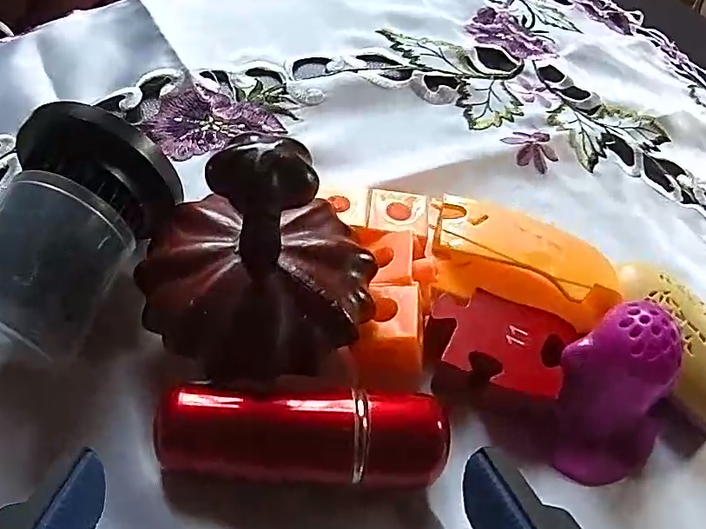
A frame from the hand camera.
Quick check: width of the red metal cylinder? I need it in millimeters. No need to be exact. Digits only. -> 23
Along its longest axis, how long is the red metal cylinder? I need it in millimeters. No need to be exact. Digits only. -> 73
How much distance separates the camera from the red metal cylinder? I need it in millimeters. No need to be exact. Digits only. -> 125
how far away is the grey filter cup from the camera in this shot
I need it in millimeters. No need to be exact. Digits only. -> 137
